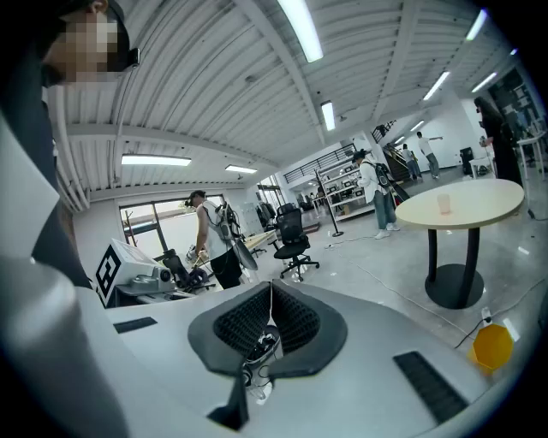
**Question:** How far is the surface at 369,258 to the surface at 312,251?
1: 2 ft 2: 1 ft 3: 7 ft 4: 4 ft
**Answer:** 4

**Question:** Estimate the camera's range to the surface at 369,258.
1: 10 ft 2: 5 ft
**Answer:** 2

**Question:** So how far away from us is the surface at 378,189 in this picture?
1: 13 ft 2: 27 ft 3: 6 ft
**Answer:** 3

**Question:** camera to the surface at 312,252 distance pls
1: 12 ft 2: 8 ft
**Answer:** 2

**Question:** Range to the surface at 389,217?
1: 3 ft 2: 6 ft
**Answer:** 2

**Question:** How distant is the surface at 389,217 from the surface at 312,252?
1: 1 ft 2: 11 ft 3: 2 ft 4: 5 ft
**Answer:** 4

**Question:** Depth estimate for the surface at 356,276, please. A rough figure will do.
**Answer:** 4 ft

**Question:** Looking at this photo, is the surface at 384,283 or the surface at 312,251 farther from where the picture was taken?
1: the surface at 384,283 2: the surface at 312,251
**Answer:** 2

